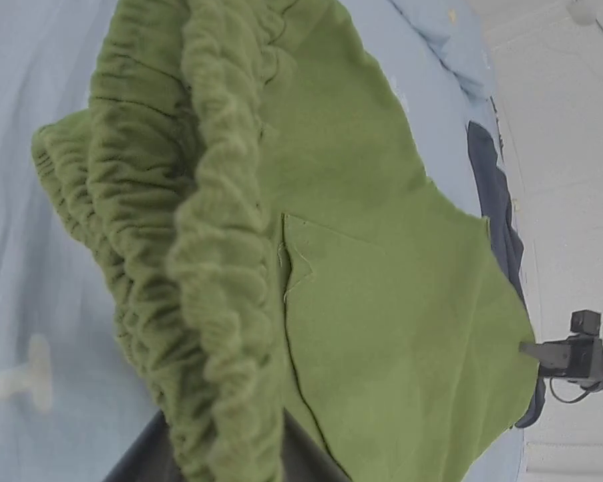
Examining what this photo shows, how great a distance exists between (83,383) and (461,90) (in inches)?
33.46

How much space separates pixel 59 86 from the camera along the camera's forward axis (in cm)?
10.6

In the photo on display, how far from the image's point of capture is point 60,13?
0.348 feet

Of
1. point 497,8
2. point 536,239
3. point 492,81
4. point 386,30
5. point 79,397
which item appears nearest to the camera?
point 79,397

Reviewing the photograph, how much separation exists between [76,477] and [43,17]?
0.603 feet

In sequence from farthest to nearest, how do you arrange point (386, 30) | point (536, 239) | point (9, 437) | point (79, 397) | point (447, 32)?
point (536, 239), point (447, 32), point (386, 30), point (79, 397), point (9, 437)

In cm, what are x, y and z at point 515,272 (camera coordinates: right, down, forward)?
(39.6, 6.1, 61.1)

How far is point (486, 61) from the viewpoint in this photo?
744mm

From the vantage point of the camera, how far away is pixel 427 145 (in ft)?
1.41

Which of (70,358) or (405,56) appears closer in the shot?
(70,358)

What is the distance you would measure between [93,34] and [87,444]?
169mm

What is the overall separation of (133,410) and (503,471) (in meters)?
0.80

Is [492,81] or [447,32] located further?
[492,81]

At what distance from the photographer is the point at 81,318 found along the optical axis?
104mm

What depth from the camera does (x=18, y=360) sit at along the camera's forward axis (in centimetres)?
8.5

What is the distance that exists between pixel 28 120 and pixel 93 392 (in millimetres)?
103

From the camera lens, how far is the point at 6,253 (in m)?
0.09

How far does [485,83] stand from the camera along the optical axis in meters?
0.72

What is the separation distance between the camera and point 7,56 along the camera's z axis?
3.49 inches

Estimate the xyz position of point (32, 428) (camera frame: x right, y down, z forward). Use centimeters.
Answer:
(-8.5, 6.5, 8.5)

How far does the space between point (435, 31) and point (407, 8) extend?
0.291 feet

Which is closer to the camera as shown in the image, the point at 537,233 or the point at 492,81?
the point at 492,81

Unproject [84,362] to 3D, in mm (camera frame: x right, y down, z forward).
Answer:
(-74, 45, 103)
